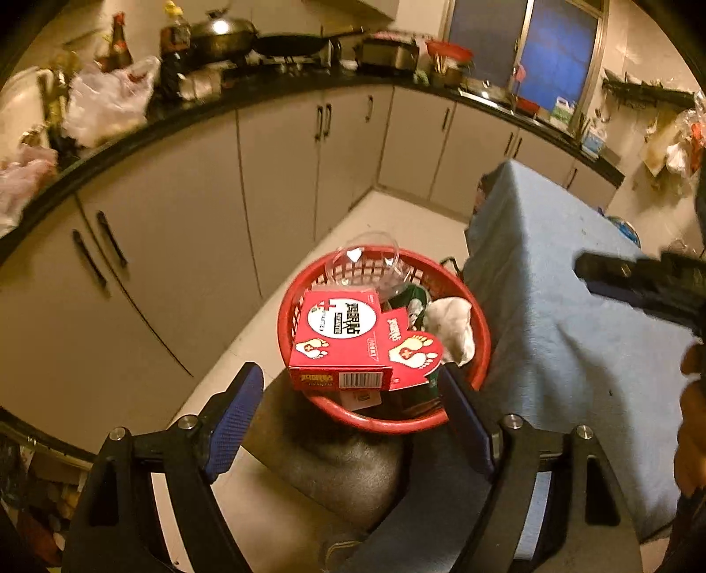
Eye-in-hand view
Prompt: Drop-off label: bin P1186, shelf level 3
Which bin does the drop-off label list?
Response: P1186

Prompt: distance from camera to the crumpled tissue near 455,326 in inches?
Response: Around 8.8 inches.

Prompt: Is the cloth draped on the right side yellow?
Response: No, it's blue.

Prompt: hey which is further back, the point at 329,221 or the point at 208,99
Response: The point at 329,221.

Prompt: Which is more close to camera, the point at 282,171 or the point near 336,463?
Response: The point near 336,463.

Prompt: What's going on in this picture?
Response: A gripper is held over a basket of mixed items in a kitchen with pale cabinets and a dark countertop.

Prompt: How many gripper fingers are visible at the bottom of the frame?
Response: There are two gripper fingers.

